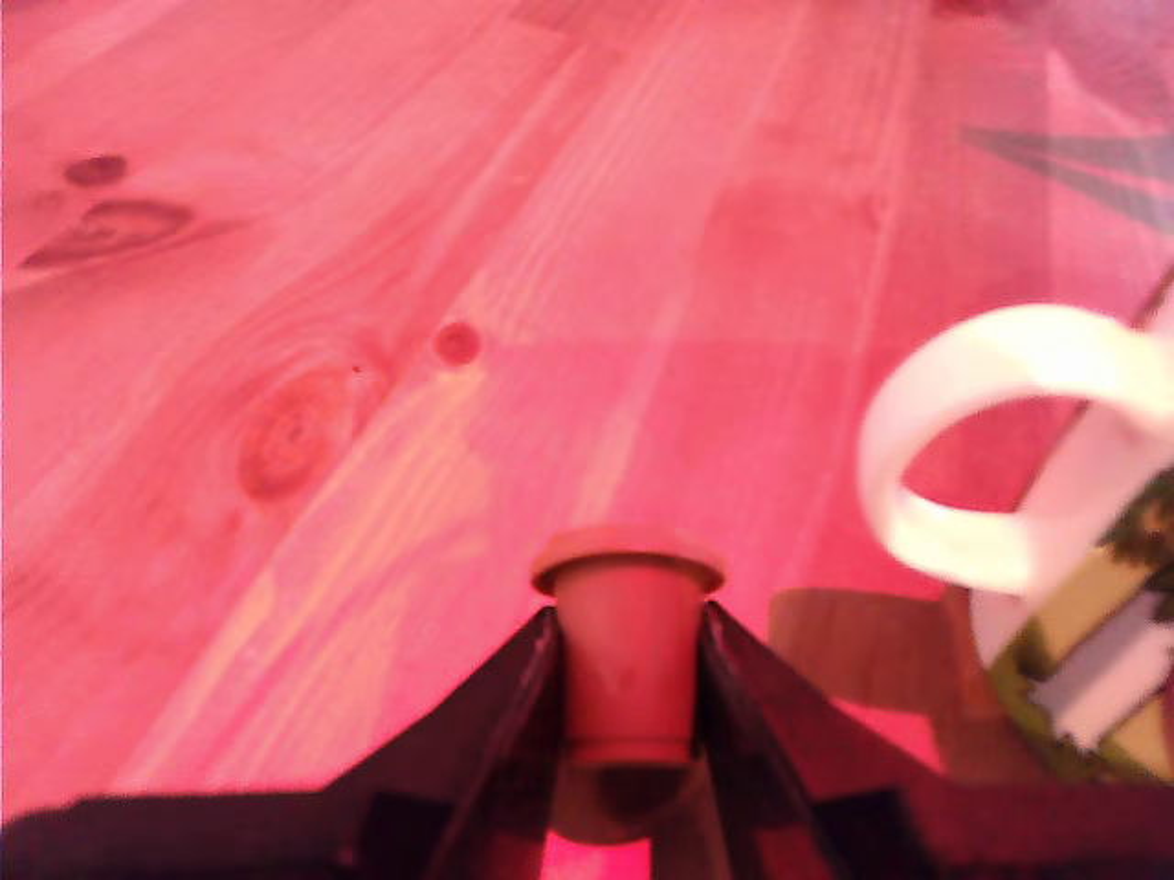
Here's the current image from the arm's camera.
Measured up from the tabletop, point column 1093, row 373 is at 68mm.
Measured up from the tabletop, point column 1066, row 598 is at 32mm.
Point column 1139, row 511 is 53mm above the tabletop.
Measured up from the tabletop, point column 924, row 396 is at 57mm.
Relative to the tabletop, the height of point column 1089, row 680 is 26mm.
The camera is 135mm above the tabletop.
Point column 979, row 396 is 62mm above the tabletop.
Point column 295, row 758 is 0mm above the tabletop.
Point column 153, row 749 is 0mm above the tabletop.
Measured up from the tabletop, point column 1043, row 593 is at 28mm.
